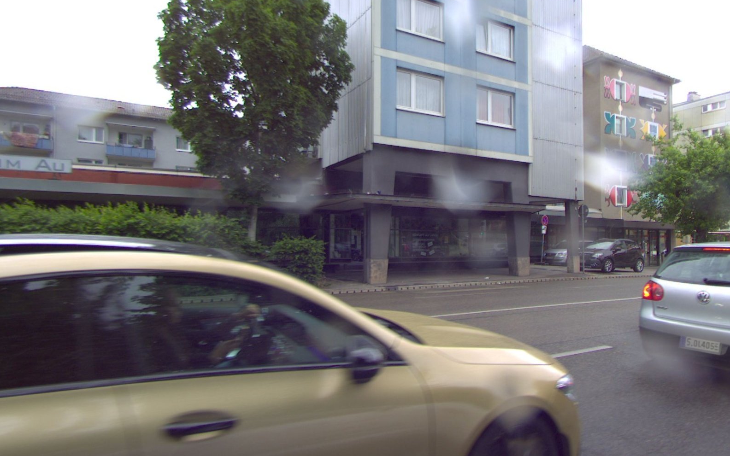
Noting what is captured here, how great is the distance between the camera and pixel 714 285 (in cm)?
441

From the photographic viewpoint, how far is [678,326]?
179 inches

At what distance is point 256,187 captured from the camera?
47.8 feet

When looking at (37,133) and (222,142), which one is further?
(37,133)

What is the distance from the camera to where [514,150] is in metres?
18.6

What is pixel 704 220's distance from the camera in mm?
26826

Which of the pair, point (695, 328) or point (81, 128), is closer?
point (695, 328)

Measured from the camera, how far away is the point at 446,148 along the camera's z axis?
55.8ft

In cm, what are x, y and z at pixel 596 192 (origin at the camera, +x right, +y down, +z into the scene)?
(1816, -272, 3485)

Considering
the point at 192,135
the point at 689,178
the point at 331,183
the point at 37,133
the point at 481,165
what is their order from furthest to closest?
the point at 37,133, the point at 689,178, the point at 331,183, the point at 481,165, the point at 192,135

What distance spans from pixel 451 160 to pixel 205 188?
29.3 feet

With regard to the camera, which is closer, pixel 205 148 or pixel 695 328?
pixel 695 328

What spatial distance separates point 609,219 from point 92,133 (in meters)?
43.2

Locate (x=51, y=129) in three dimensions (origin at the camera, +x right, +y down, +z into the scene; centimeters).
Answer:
(-2617, -790, 3930)

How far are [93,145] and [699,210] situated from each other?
46.8m

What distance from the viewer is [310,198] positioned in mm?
16623

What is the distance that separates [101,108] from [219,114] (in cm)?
3471

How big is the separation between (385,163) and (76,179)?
30.8 ft

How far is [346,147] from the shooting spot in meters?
17.1

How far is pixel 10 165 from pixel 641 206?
33094mm

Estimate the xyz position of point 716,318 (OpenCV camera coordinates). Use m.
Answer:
(3.52, 0.87, 4.38)

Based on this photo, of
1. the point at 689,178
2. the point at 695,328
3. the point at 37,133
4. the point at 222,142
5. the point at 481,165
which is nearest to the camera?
the point at 695,328

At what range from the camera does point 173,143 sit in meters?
44.1
